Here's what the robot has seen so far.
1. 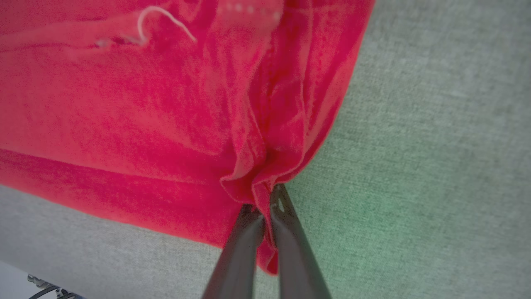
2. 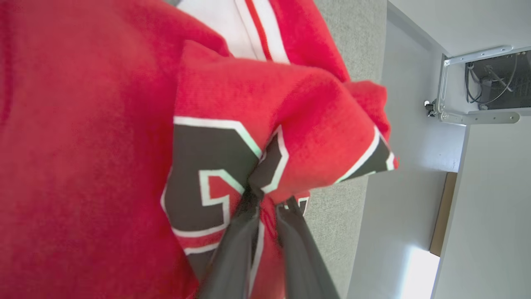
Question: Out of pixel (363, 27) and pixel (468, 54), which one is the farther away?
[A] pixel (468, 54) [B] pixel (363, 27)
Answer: A

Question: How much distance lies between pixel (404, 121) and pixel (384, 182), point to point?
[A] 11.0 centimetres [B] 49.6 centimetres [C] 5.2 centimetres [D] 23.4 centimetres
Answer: D

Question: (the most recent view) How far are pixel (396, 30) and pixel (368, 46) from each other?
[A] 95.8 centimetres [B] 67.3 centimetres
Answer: B

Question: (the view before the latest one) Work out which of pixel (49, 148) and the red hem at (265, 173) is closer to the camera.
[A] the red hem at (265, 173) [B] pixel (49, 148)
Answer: A

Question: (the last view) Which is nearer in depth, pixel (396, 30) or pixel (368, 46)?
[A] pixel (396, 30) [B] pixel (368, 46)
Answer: B

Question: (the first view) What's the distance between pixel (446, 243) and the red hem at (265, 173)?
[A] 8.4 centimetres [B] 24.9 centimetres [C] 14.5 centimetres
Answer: A

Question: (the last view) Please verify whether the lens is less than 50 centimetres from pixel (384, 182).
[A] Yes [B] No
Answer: B

